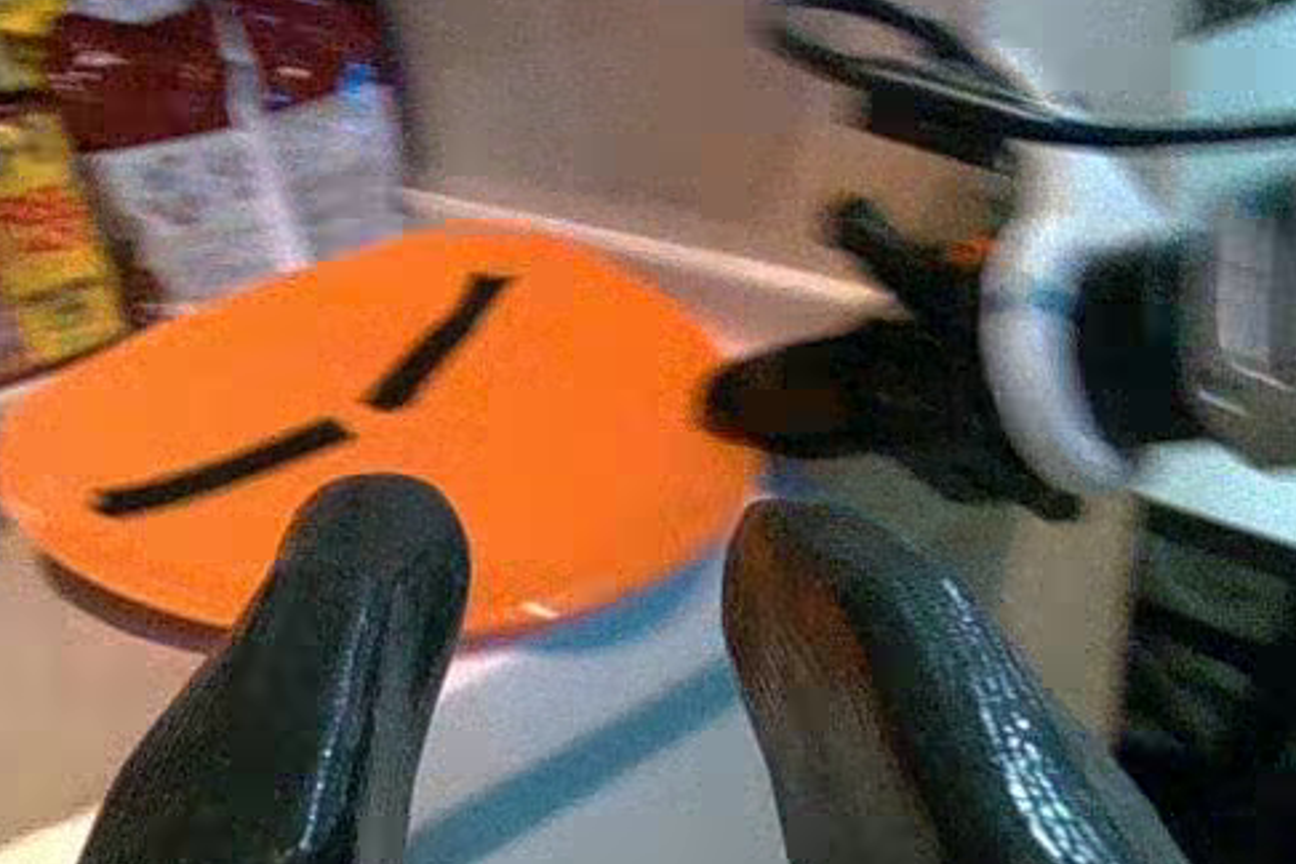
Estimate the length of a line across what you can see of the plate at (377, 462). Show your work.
Real span: about 20.5 cm
Opposite edges: (67, 566), (717, 350)
Span in pixels = sqrt((717 - 67)^2 + (566 - 350)^2) = 685 px
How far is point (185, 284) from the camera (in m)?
0.545
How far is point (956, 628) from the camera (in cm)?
7.0
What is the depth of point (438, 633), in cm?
8.9
